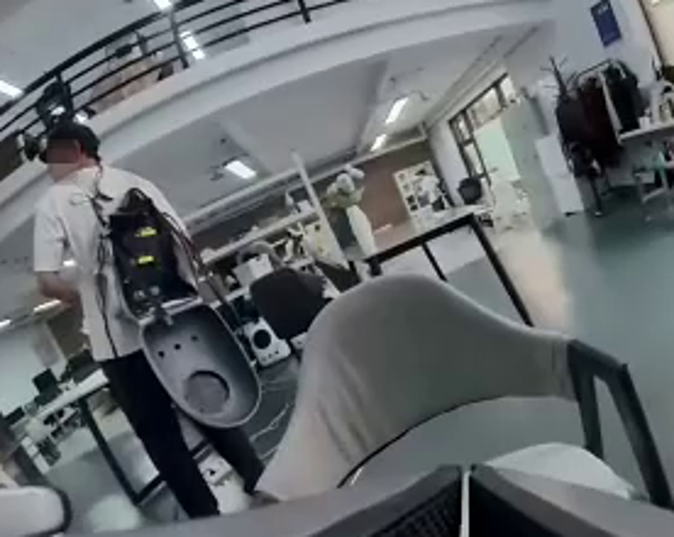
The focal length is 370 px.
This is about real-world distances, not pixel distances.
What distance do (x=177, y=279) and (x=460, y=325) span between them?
3.763ft

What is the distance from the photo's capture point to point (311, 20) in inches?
140.39

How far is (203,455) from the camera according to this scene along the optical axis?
228.0 centimetres

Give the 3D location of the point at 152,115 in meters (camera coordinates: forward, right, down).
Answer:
(3.466, -1.786, -1.394)

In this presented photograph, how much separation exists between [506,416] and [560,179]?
3510 millimetres

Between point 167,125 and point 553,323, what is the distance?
3651 mm

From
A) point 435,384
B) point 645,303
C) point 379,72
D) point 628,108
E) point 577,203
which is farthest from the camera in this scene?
point 379,72

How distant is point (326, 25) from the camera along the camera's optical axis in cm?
332.1

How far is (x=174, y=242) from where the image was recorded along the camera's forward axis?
1416 mm

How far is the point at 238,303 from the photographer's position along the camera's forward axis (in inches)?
155.27

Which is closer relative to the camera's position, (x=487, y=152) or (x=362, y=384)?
(x=362, y=384)

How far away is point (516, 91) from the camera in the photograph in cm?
431.3

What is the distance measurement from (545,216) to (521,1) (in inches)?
103.91

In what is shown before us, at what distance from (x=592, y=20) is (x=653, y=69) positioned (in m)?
0.91

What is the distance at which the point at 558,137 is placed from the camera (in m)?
3.45

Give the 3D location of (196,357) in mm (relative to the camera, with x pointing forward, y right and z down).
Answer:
(1344, -505, 304)

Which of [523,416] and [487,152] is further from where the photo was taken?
[487,152]

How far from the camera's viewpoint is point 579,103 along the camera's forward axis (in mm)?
2852

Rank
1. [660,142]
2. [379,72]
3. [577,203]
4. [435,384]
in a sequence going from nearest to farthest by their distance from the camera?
[435,384] → [660,142] → [577,203] → [379,72]

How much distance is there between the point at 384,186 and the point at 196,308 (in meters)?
4.68

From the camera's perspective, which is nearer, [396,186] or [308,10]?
[308,10]

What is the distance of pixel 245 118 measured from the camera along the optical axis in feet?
14.12

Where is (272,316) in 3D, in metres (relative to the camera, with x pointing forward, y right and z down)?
(2.354, -0.399, 0.287)
